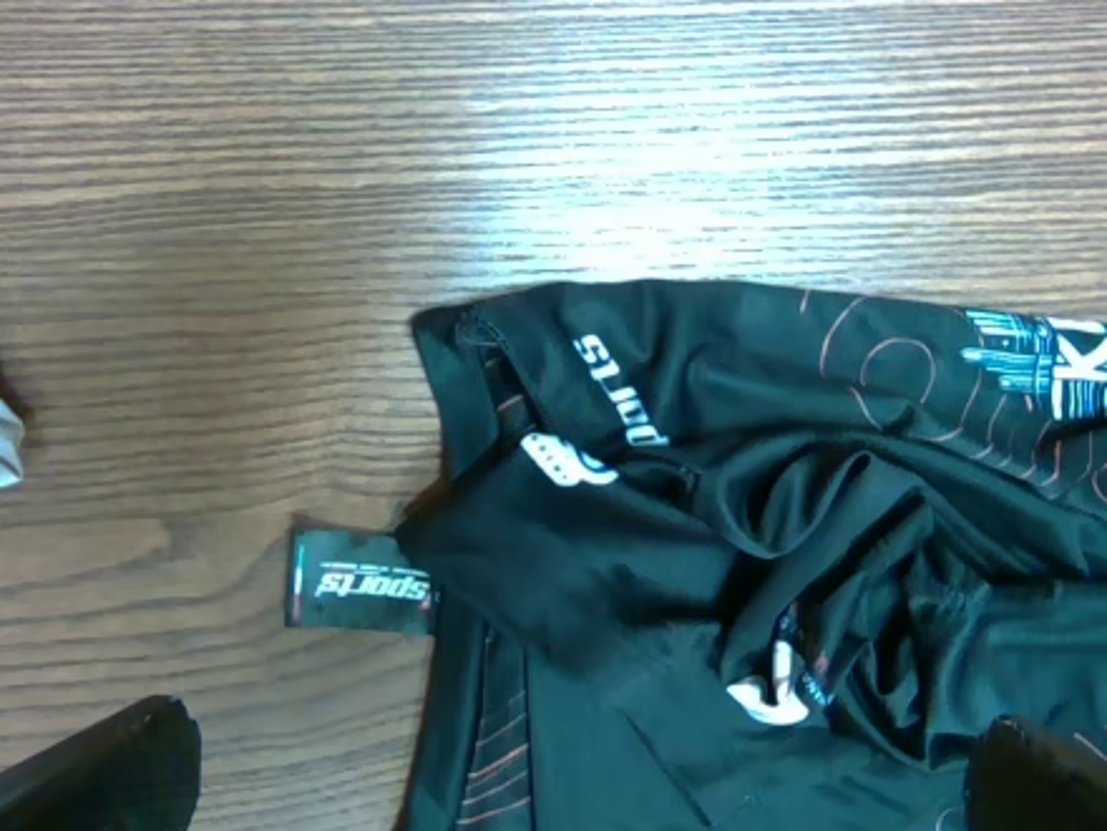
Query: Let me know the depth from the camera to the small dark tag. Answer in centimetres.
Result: Its depth is about 24.6 cm.
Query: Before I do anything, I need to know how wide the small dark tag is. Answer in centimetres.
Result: Looks like 2.9 cm.
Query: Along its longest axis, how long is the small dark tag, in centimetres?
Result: Somewhere around 4.1 cm.
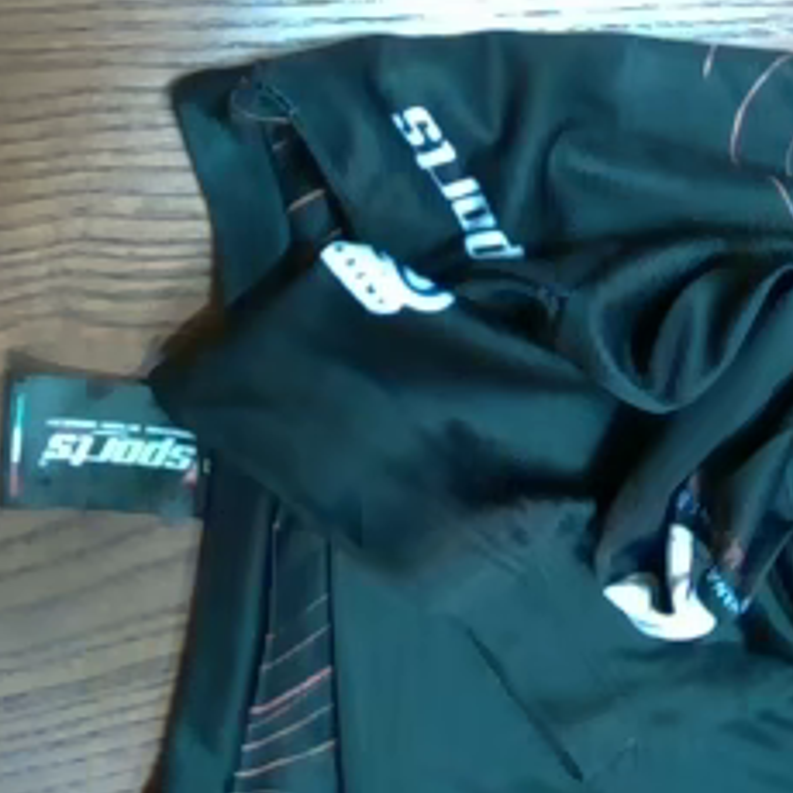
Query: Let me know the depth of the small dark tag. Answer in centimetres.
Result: Its depth is about 24.5 cm.
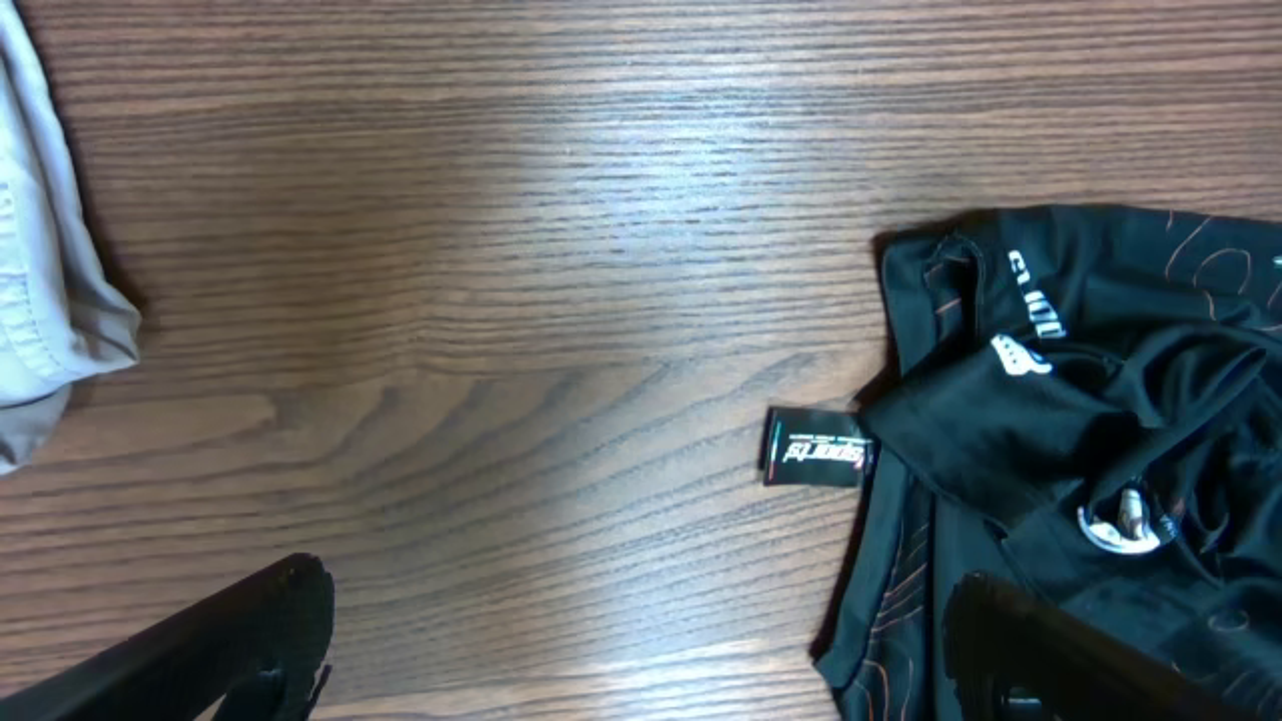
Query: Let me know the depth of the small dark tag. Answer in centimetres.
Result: Its depth is about 24.7 cm.
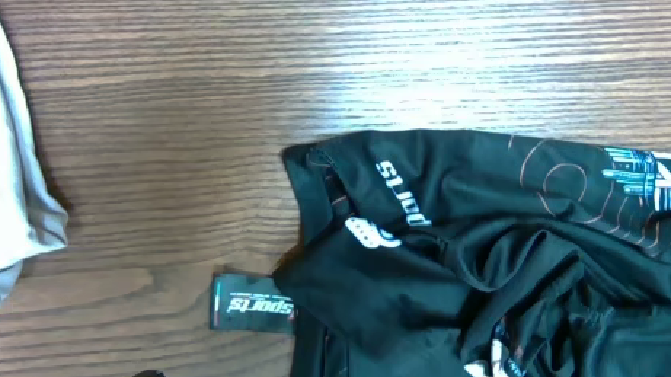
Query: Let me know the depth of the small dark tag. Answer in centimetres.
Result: Its depth is about 24.5 cm.
